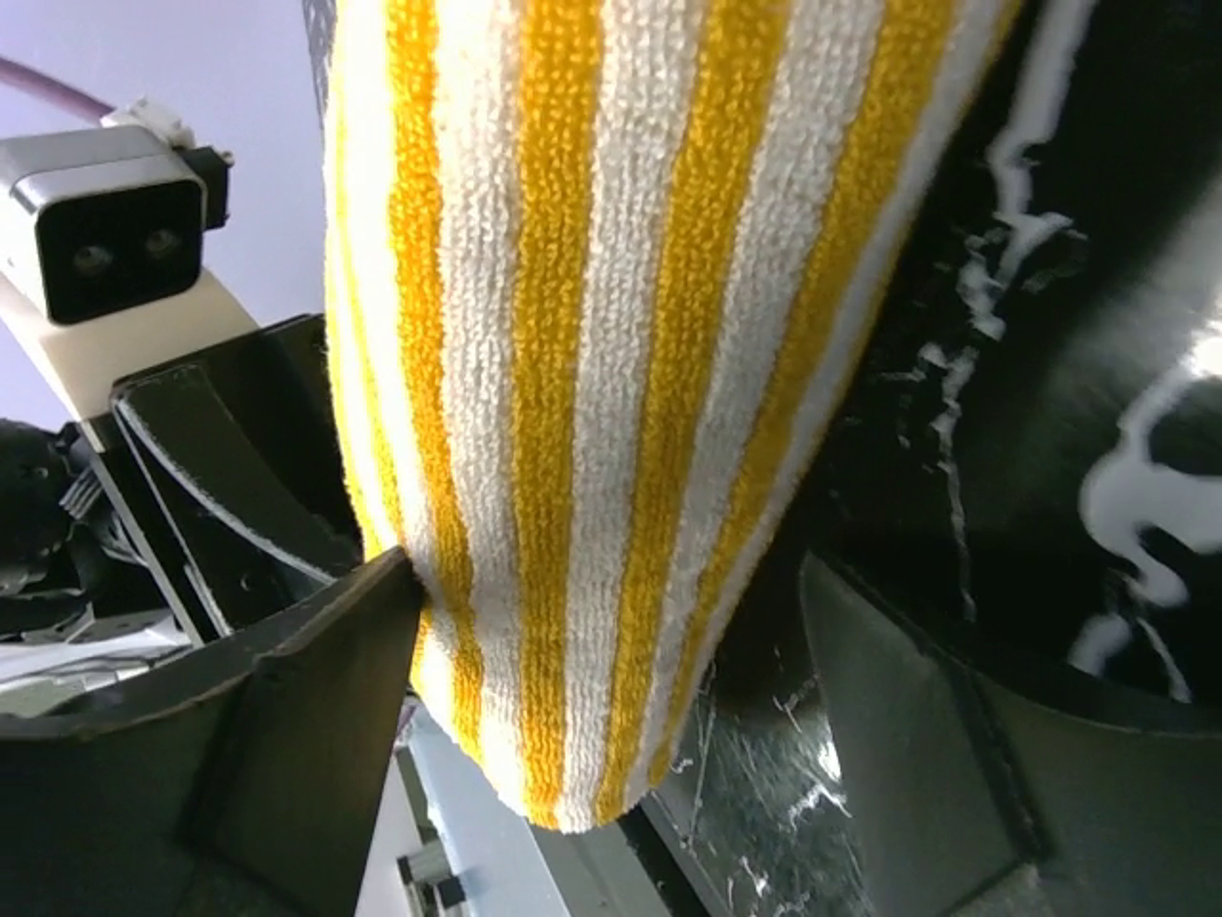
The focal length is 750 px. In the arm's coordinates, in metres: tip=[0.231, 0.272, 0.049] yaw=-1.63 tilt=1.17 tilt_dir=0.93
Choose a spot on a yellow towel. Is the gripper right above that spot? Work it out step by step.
Yellow towel: at (621, 218)
Going straight down, the gripper lands at: (769, 526)
Gap right in the picture ≈ 0.037 m (as if seen from straight overhead; perspective puts the point's pixel left of the landing spot)
Gap up in the picture ≈ 0.065 m
Picture right, in the arm's axes = (cos(yaw), sin(yaw)) = (cos(-1.63), sin(-1.63)) = (-0.059, -0.998)
Picture up, in the arm's axes = (-sin(yaw), cos(yaw)) = (0.998, -0.059)
Move = gap right × picture right + gap up × picture up = 0.037 × (-0.059, -0.998) + 0.065 × (0.998, -0.059) = (0.063, -0.041) m
Target = tip + move = (0.231, 0.272) + (0.063, -0.041) = (0.294, 0.231) m
Length of the move = √(0.063² + (-0.041)²) = 0.075 m
Lined up (within 0.02 m)? 0.075 ≥ 0.02, so no
